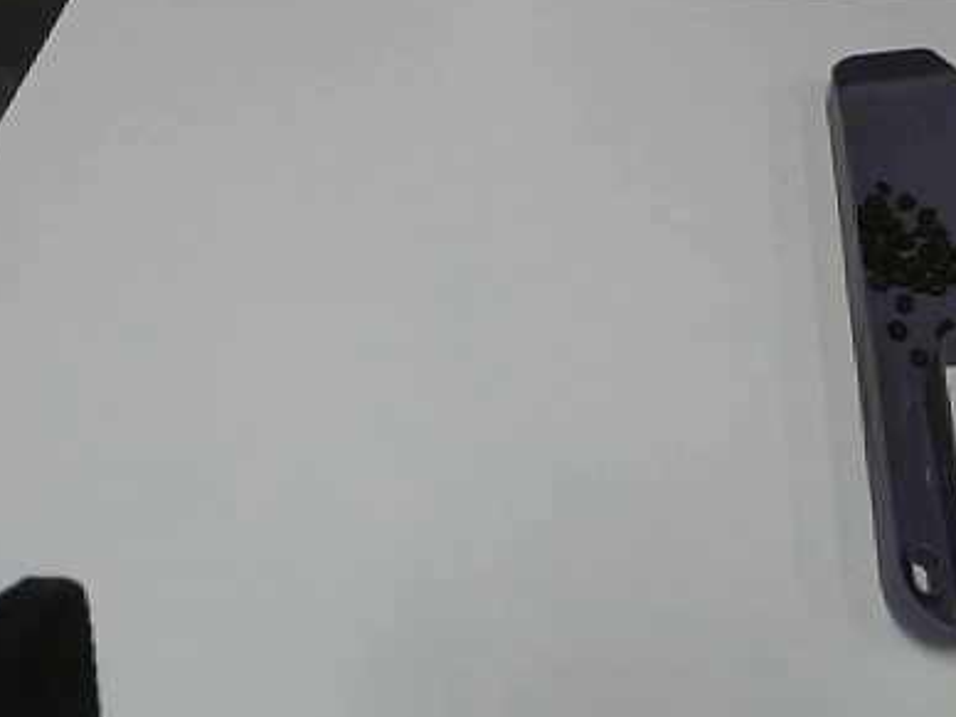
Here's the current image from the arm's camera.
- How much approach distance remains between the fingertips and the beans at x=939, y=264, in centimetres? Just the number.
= 39.2
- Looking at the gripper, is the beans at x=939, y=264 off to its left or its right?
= right
